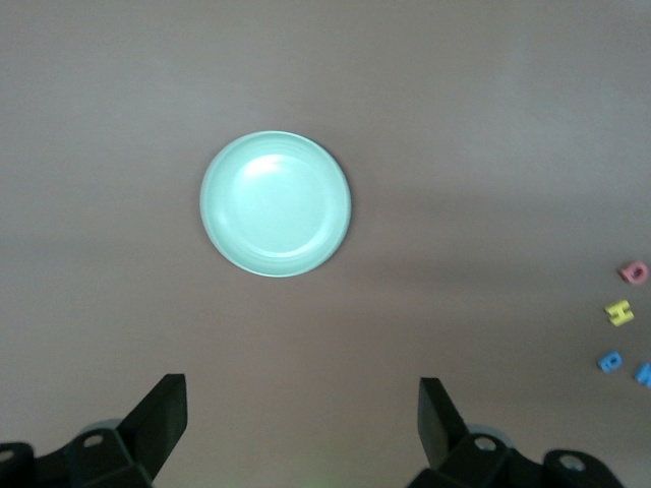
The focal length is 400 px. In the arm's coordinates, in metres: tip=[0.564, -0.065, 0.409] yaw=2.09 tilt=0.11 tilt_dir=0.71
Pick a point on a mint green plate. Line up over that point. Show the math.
Mint green plate: at (277, 203)
Going straight down, the gripper lands at: (315, 235)
Gap right in the picture: about -0.053 m
Gap up in the picture: about 0.046 m
Picture right, in the arm's axes = (cos(yaw), sin(yaw)) = (cos(2.09), sin(2.09)) = (-0.496, 0.868)
Picture up, in the arm's axes = (-sin(yaw), cos(yaw)) = (-0.868, -0.496)
Move = gap right * picture right + gap up * picture up = -0.053 * (-0.496, 0.868) + 0.046 * (-0.868, -0.496) = (-0.014, -0.069) m
Target = tip + move = (0.564, -0.065) + (-0.014, -0.069) = (0.550, -0.134) m
Distance to move = sqrt((-0.014)^2 + (-0.069)^2) = 0.070 m
Lined up before the move (within 0.02 m)? 0.070 >= 0.02, so no
